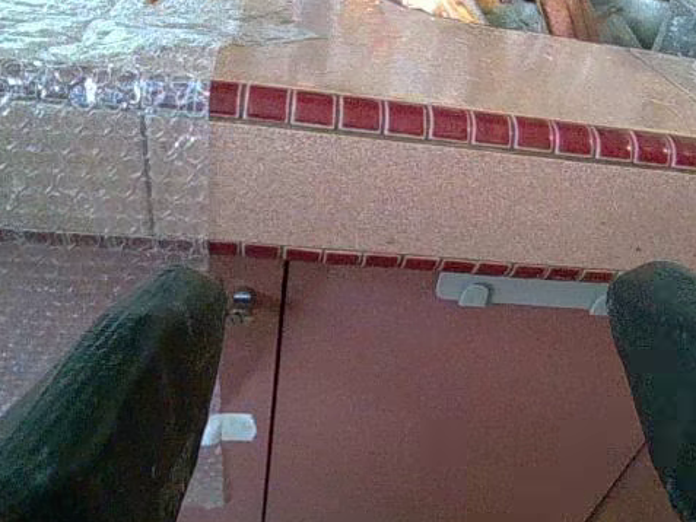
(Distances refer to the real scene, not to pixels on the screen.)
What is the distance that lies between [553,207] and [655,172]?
0.049 metres

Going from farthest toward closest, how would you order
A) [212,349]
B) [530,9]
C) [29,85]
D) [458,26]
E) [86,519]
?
[530,9] → [458,26] → [29,85] → [212,349] → [86,519]

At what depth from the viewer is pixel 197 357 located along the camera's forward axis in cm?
8.5

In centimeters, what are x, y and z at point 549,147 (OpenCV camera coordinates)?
(9.0, -5.1, 25.8)

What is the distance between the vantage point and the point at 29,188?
0.254 meters

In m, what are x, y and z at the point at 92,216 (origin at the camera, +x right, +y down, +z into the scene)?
(-0.114, -0.020, 0.266)

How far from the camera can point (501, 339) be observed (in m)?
0.414

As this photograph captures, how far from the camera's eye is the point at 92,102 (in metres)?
0.234

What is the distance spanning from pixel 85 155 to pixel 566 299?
0.295 metres

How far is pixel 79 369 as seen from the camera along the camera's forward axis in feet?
0.219

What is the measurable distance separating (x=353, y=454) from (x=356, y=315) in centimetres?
16.6

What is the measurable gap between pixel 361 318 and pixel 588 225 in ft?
0.556

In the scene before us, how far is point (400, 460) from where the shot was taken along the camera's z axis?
51.2 cm

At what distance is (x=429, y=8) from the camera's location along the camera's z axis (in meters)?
0.425

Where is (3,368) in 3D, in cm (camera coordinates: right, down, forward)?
(-21.0, 6.5, 36.7)

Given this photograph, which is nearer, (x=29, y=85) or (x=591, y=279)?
(x=29, y=85)

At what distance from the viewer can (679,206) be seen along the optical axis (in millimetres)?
277

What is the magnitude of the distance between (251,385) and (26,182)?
236mm

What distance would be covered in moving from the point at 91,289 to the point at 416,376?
23.8 cm

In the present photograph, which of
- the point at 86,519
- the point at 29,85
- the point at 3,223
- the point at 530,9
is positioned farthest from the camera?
the point at 530,9

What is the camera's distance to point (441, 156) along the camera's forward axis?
254 millimetres

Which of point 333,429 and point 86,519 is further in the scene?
point 333,429

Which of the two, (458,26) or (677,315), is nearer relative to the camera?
(677,315)
